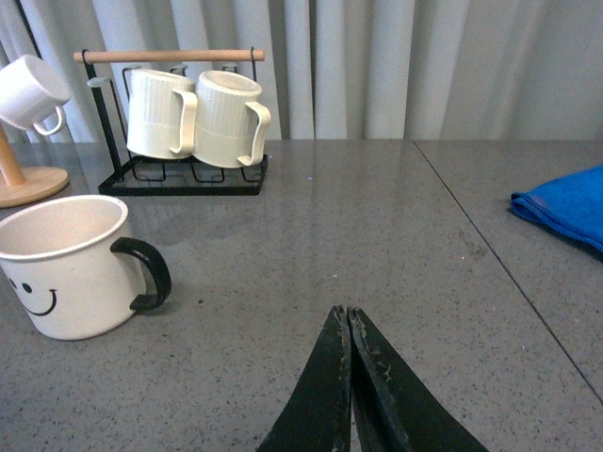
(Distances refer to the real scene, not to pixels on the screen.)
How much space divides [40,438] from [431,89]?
2.365ft

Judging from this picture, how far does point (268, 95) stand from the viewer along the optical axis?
2.276 ft

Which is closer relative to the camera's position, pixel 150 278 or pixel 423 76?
pixel 150 278

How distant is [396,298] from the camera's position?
33.0 centimetres

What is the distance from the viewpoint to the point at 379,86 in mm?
686

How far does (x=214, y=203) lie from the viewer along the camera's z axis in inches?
19.37

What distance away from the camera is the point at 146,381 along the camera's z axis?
0.857 feet

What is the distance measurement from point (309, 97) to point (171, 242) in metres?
0.42

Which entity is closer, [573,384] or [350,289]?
[573,384]

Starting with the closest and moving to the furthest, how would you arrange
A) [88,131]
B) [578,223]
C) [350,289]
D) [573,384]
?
[573,384]
[350,289]
[578,223]
[88,131]

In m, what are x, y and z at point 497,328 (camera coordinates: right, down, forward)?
(0.157, 0.078, 0.300)

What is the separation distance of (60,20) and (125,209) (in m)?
0.57

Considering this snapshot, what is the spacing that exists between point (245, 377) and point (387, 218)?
10.33 inches

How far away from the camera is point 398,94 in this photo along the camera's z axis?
2.249 feet

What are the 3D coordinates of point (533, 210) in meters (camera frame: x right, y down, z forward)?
(0.266, -0.023, 0.427)

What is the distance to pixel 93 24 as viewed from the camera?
2.133 feet

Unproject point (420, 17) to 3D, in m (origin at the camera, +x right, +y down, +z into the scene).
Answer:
(0.203, -0.364, 0.635)

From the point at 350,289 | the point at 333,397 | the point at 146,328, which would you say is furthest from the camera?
the point at 350,289

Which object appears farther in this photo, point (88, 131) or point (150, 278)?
point (88, 131)

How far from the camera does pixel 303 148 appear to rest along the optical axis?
681 millimetres

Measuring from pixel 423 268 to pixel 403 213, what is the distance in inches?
4.42

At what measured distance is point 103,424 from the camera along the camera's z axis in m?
0.23

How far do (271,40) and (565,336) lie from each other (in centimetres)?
61.6
